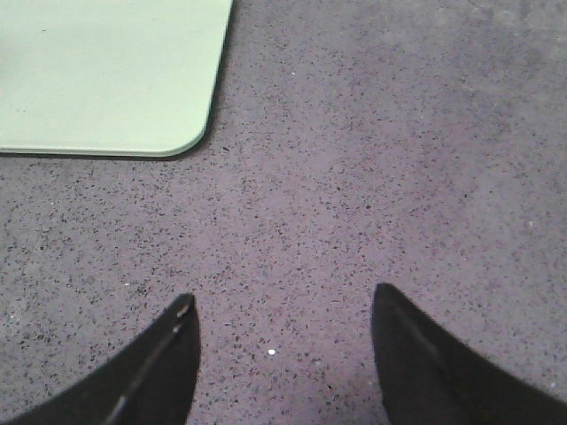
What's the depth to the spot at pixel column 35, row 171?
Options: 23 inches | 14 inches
14 inches

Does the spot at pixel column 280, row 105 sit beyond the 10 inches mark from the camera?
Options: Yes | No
Yes

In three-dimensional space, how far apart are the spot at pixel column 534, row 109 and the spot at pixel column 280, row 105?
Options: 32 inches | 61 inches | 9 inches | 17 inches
9 inches

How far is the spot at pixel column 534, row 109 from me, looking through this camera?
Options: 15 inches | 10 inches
15 inches

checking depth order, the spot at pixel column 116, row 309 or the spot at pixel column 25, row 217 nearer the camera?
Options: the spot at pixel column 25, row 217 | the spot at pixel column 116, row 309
the spot at pixel column 116, row 309

